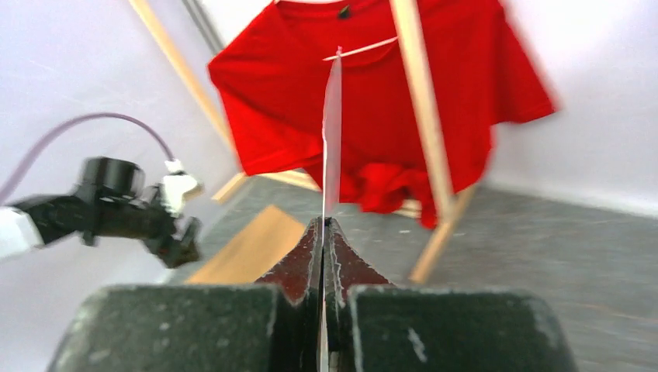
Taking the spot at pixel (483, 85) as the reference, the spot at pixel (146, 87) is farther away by 0.27 meters.
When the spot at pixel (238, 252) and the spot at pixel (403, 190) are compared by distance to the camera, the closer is the spot at pixel (403, 190).
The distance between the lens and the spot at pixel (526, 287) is 0.50 meters.
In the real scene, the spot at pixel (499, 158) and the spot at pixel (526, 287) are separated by 0.23 meters, point to point.
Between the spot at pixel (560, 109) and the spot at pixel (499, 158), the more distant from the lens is the spot at pixel (499, 158).
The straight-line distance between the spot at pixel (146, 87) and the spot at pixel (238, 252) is 0.42 meters.
